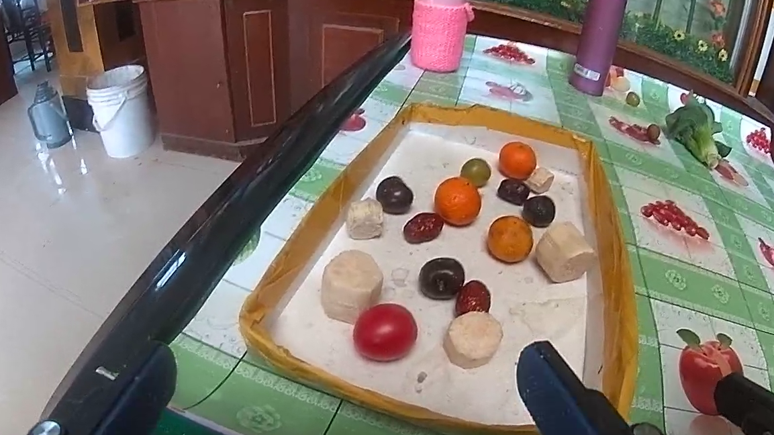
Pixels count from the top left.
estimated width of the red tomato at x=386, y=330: 3 centimeters
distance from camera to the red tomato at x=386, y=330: 19 centimeters
